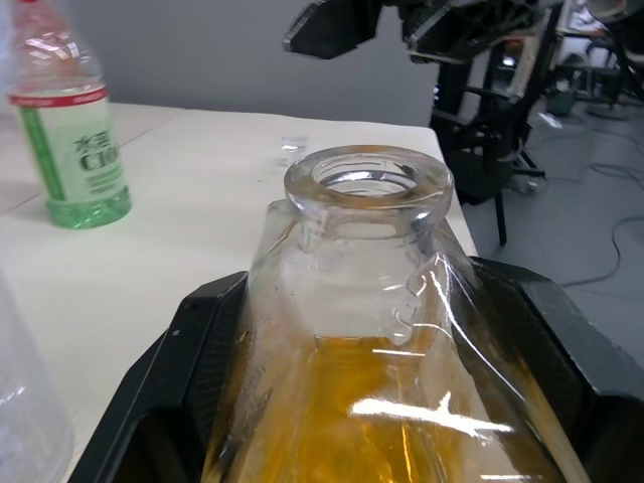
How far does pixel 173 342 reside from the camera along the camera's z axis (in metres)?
0.07

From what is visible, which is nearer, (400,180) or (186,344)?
(186,344)

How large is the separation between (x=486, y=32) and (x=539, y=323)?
0.15 metres

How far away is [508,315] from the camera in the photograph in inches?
2.93

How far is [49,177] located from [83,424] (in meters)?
0.20

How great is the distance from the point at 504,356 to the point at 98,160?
323mm

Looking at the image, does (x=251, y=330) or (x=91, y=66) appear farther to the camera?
(x=91, y=66)

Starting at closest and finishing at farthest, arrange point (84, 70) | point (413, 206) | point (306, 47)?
point (413, 206)
point (306, 47)
point (84, 70)

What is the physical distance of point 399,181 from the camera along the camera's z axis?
0.303 ft

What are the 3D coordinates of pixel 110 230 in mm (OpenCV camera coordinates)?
(-169, -8, 314)

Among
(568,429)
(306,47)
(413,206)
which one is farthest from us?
(306,47)

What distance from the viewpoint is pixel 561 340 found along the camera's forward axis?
6.3 cm

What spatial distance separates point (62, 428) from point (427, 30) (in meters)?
0.21

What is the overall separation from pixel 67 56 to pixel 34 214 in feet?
0.45

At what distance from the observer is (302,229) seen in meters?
0.09

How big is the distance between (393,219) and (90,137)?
0.29 metres

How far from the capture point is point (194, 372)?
0.06m

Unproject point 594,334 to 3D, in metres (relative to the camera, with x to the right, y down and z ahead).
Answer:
(0.044, 0.015, 0.063)

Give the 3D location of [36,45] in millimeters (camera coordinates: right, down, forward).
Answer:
(-189, -129, 258)

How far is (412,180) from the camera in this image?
92 mm

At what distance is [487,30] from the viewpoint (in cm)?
16.7

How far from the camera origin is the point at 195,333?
0.07 meters

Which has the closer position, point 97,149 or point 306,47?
point 306,47
